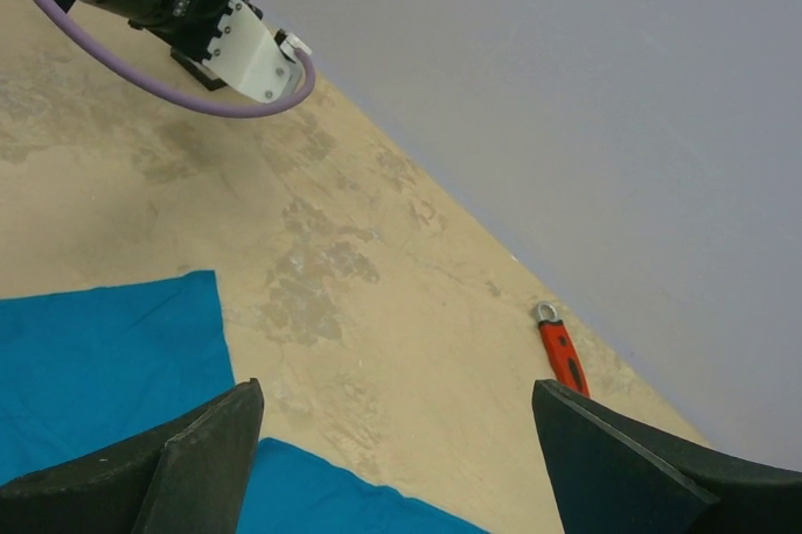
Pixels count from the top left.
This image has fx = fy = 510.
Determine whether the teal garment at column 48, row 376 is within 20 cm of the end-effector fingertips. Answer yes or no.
No
